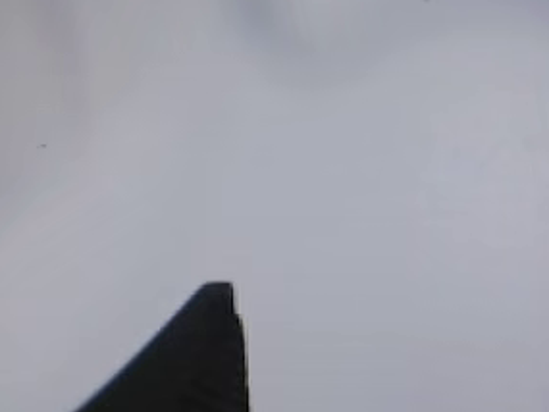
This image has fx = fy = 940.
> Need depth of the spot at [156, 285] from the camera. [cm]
The estimated depth of the spot at [156, 285] from the camera is 33.1 cm.
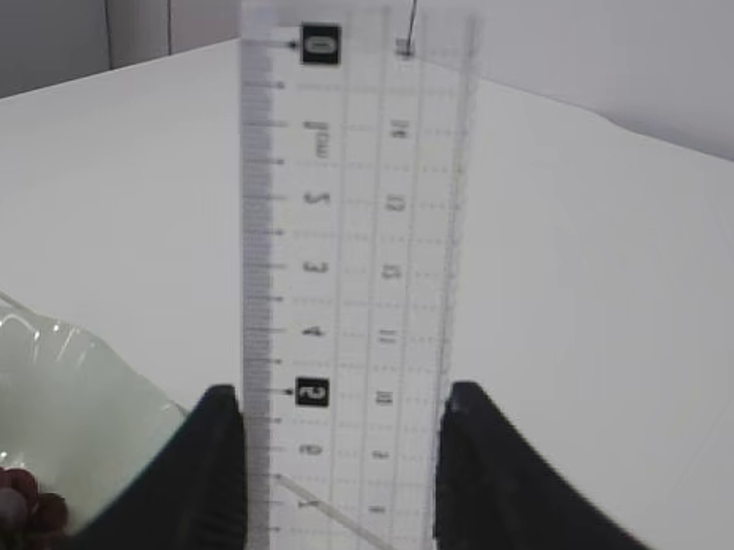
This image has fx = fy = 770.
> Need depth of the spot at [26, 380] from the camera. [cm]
The estimated depth of the spot at [26, 380] from the camera is 34.6 cm.
